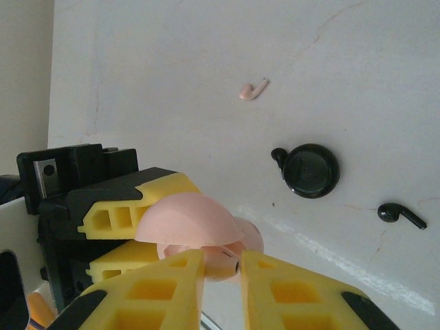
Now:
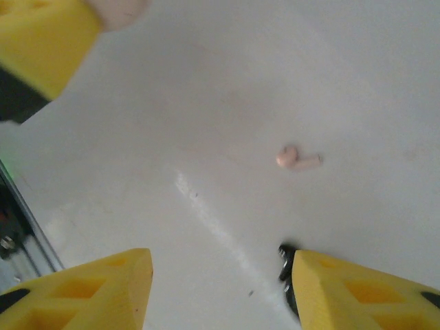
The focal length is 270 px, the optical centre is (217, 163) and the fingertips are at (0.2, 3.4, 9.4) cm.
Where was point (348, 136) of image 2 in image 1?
[274, 52]
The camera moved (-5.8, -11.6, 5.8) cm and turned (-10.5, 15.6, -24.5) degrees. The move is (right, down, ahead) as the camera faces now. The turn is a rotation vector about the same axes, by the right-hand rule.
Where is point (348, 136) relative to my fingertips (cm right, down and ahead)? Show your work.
In image 1: (274, 52)
Lens distortion: small
Without the rotation = (274, 52) rotated by (10.5, -15.6, 24.5) degrees = (257, 18)
Disparity in y = 18 − 136 = -118 px
Pixels from centre = 18 − 163 = -145 px
Depth = (focal length × move down − pixels from centre × move ahead) ÷ disparity = (270 × (-11.6) − (-145) × 5.8) ÷ (-118) = (-3132 − (-841)) ÷ (-118) = -2291 ÷ (-118) = 19.4 cm
Right of the camera = (x − centre x) × depth ÷ focal length = (348 − 217) × 19.4 ÷ 270 = 9.4 cm
Down from the camera = (y − centre y) × depth ÷ focal length = (136 − 163) × 19.4 ÷ 270 = -1.9 cm
Offset = (right, down, depth) − fingertips = (9.4, -1.9, 19.4) − (0.2, 3.4, 9.4) = (9.2, -5.3, 10.0) cm
Between the fingers? no
